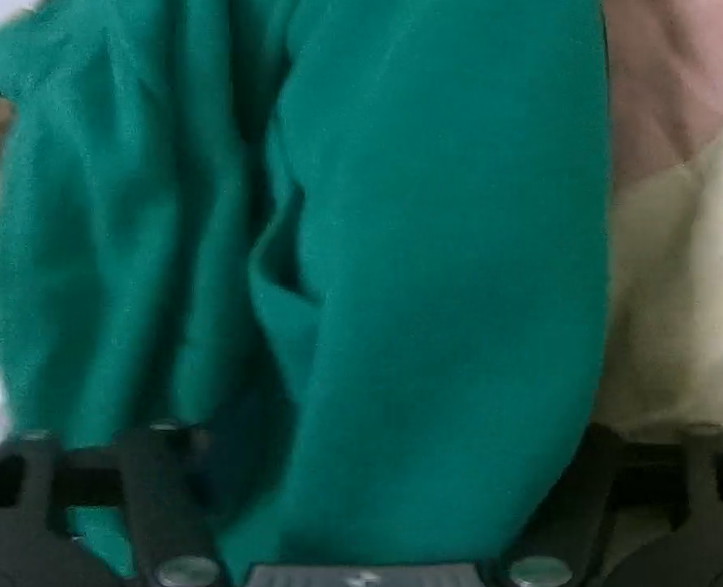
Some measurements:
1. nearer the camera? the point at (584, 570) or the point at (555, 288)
The point at (584, 570)
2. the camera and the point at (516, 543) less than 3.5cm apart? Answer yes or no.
No
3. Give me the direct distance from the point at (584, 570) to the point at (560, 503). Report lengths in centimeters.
About 1.4cm
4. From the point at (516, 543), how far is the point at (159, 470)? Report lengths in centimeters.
About 4.9cm
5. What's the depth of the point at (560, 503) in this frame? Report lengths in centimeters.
About 7.2cm
